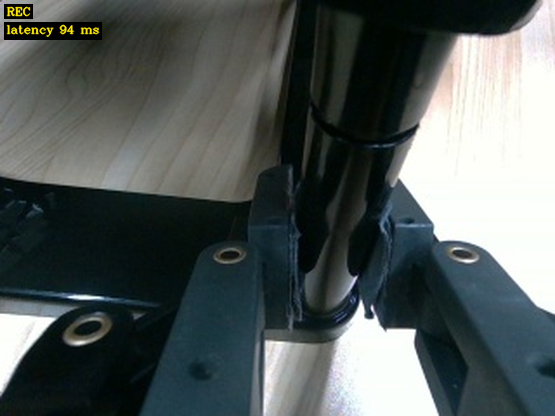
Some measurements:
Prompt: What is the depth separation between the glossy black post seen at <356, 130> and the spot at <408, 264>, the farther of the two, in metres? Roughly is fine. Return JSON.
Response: {"answer_m": 0.02}

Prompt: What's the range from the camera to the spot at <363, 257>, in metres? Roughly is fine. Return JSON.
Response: {"answer_m": 0.09}

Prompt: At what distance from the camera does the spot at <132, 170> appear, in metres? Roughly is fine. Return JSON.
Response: {"answer_m": 0.15}

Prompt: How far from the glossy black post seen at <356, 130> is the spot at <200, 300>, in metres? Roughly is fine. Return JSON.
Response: {"answer_m": 0.04}

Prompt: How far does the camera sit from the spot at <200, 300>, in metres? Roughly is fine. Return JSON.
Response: {"answer_m": 0.06}

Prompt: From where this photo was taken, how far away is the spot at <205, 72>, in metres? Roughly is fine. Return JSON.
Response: {"answer_m": 0.18}

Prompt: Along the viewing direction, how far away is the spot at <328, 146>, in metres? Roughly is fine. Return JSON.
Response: {"answer_m": 0.06}

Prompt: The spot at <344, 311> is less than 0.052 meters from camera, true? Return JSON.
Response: {"answer": false}

